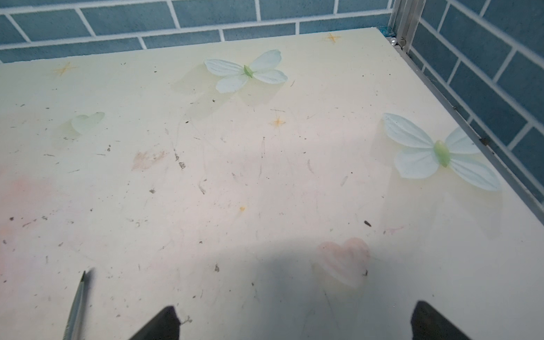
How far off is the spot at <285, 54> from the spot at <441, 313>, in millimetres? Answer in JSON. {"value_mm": 326}
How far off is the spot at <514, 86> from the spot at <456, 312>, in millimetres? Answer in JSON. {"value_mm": 240}
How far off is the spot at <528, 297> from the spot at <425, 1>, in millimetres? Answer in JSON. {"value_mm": 390}
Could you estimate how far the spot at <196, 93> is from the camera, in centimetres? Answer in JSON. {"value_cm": 29.7}
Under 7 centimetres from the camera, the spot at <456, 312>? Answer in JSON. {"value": false}
